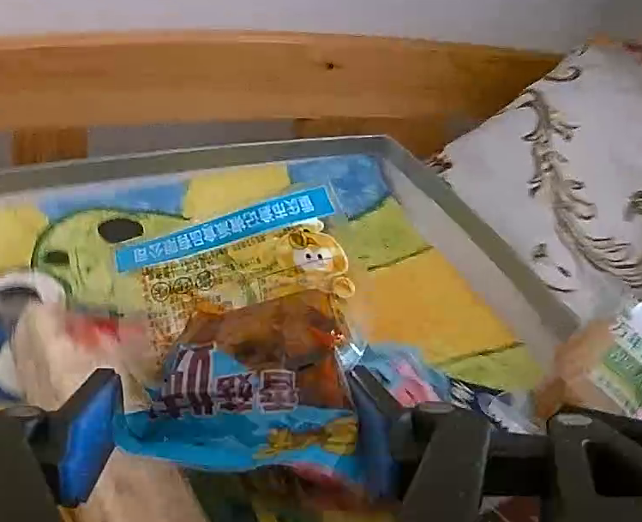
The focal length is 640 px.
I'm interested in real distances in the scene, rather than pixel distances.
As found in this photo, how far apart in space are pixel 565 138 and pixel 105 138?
0.283m

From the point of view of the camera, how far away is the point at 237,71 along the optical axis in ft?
1.213

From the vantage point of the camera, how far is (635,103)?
36.5 centimetres

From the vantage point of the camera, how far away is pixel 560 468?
83 millimetres

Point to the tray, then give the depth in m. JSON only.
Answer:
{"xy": [472, 233], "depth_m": 0.365}

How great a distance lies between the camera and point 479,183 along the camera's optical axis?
392 mm

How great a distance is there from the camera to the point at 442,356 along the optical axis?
31.8 centimetres

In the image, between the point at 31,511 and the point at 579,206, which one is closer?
the point at 31,511

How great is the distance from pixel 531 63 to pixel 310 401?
41.6 centimetres

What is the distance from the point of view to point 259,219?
6.47 inches

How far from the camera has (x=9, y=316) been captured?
0.282 m

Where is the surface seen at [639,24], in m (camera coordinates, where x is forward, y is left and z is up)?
(0.605, -0.360, 0.251)

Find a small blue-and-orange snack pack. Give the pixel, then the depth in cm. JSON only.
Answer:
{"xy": [249, 379], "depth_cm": 14.1}

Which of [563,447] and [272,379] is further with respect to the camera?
[272,379]

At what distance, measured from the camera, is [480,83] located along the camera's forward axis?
455mm

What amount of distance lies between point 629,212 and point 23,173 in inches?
13.72

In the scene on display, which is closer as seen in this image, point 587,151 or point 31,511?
point 31,511

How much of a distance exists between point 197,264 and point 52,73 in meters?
0.221

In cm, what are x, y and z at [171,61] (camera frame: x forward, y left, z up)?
(34.8, 8.5, 11.6)
